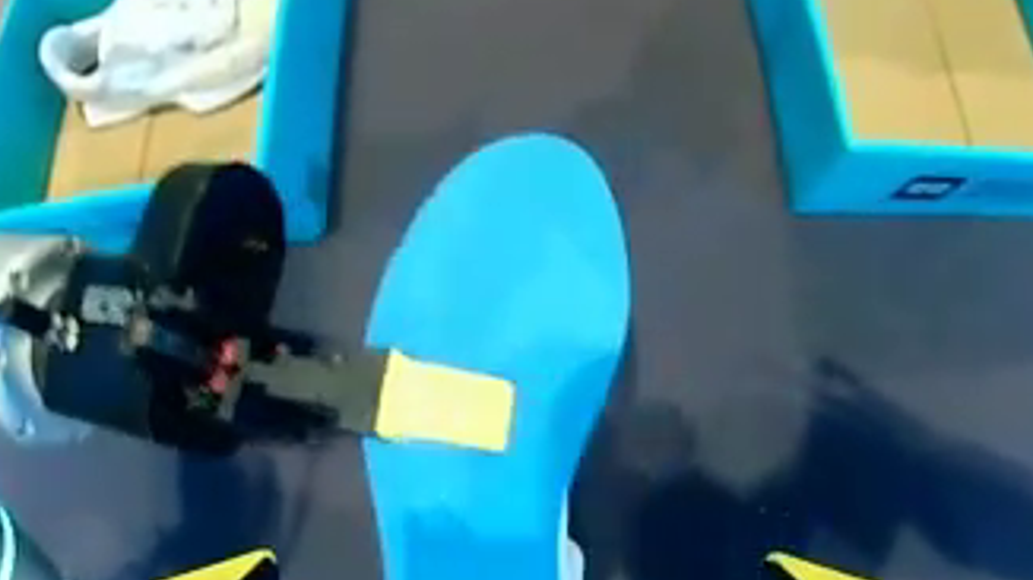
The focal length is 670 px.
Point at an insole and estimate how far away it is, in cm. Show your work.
Pixel: (502, 280)
Edge pixels: (366, 444), (573, 476)
Size in the image = √((573 − 366)² + (476 − 444)²) = 209 px
Physical size ≈ 6.8 cm
Distance = focal length × physical size ÷ size in the image = 670 × 6.8 ÷ 209 = 21.8 cm
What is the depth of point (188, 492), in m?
0.54
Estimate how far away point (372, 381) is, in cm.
19.7
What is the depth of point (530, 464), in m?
0.21
